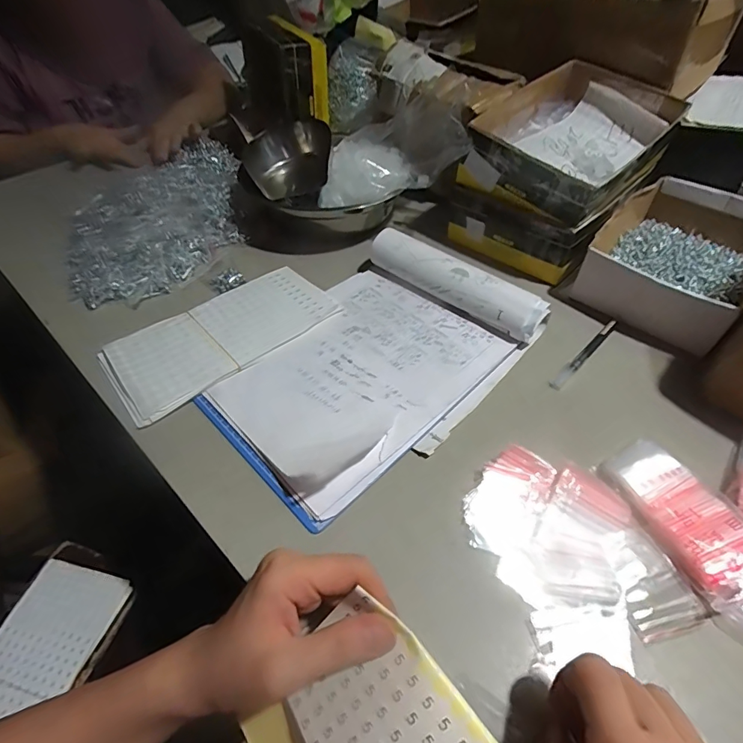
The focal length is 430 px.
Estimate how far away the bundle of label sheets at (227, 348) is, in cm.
48.2
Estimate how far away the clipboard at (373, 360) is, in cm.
44.1
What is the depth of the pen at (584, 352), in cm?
46.2
